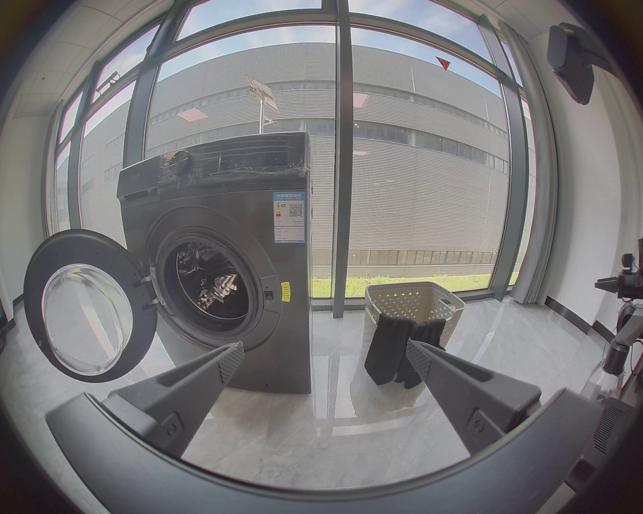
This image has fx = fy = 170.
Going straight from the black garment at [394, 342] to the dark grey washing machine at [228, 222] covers fifty-eight centimetres.
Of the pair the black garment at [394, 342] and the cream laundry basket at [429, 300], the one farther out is the cream laundry basket.
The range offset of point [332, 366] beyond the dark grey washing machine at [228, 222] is thirty-five centimetres.
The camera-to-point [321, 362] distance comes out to seventy-four centimetres.
